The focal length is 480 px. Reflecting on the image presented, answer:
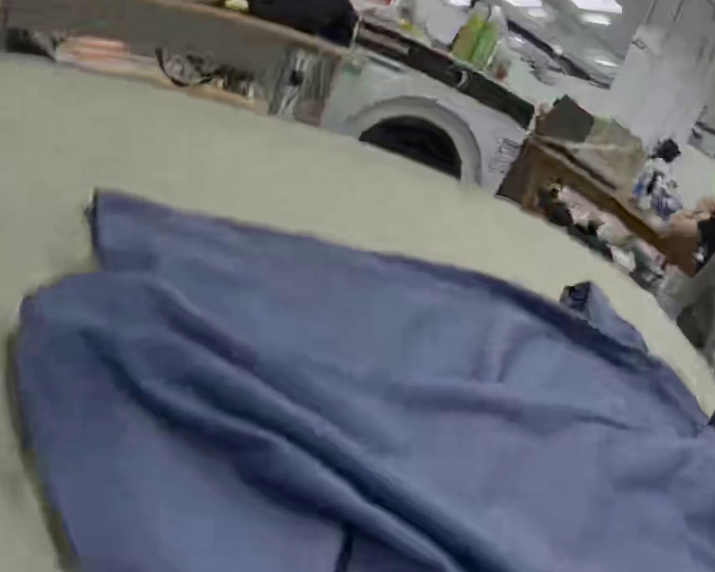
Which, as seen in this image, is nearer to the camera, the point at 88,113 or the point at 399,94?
the point at 88,113

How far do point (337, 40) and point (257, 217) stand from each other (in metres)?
1.018

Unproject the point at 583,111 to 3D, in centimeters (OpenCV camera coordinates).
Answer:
(87.8, -69.2, 168.8)

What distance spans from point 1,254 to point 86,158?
165 millimetres

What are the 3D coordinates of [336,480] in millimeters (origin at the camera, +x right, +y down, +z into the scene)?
(-6, 65, 153)

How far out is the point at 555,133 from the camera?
5.658ft

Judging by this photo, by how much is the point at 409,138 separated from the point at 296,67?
0.395 metres

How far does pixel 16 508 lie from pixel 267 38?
45.02 inches

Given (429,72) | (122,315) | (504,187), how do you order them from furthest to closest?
1. (504,187)
2. (429,72)
3. (122,315)

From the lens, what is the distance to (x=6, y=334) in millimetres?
148

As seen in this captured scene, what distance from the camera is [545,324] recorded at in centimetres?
40.8

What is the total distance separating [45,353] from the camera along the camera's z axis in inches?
5.82

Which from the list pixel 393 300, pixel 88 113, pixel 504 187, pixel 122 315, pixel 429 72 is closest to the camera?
pixel 122 315

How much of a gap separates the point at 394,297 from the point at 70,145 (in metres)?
0.281

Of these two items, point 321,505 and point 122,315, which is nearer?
point 321,505

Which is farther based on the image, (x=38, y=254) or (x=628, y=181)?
(x=628, y=181)

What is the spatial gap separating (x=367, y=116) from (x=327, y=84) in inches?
5.67

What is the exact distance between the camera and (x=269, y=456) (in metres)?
0.146

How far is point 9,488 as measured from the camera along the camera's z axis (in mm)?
103

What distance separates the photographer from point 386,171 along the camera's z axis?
0.780 meters

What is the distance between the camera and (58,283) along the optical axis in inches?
7.14

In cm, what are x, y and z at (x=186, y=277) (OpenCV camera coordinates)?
(-8.2, -0.6, 22.2)

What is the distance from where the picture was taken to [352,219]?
45.4cm
